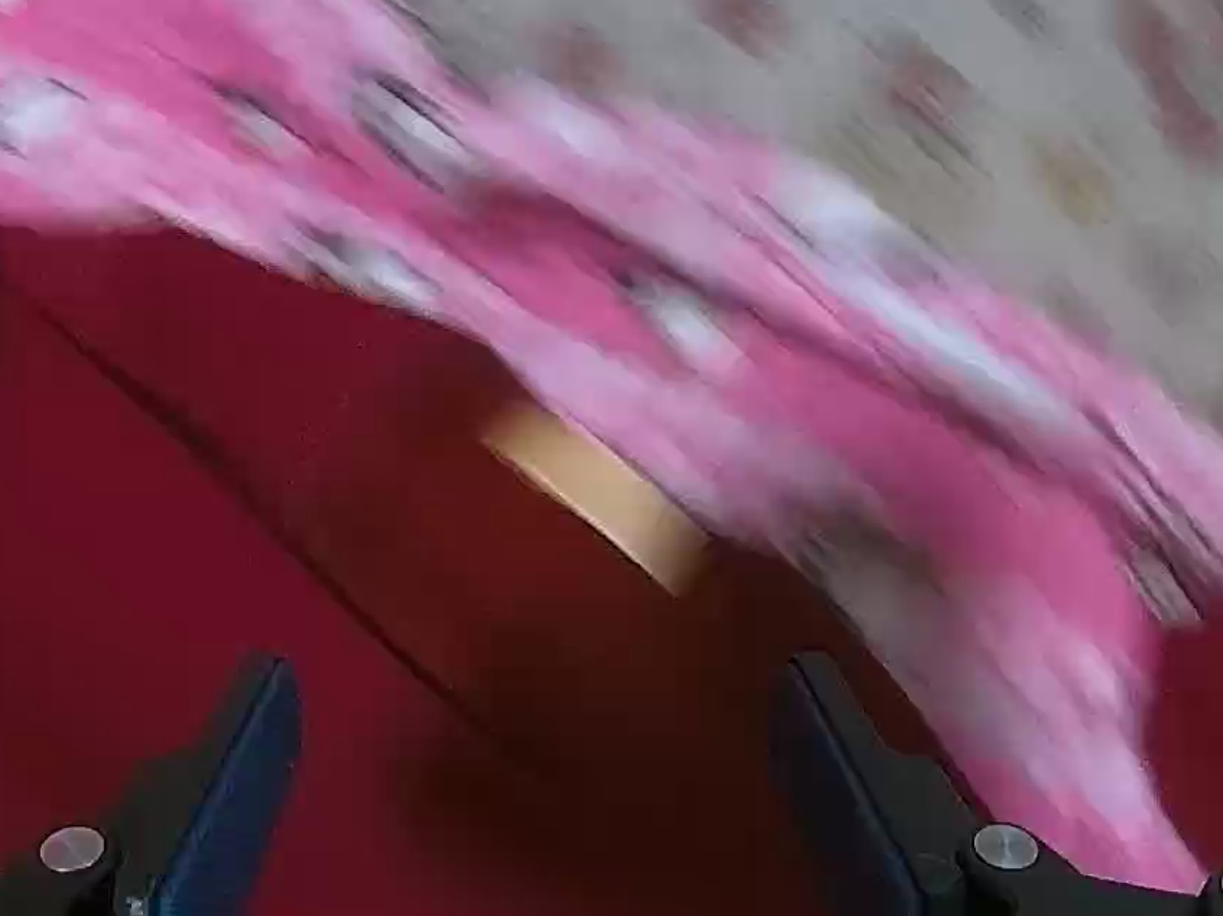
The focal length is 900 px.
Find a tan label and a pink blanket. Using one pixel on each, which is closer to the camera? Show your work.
Tan label: pixel (599, 496), depth ≈ 23.7 cm
Pink blanket: pixel (51, 38), depth ≈ 34.0 cm
Compare the depths: 23.7 < 34.0
Closer: tan label
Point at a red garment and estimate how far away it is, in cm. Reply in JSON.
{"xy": [168, 546], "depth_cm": 20.4}
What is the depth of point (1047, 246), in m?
0.24
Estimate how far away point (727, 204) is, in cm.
23.8
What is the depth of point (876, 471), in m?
0.25
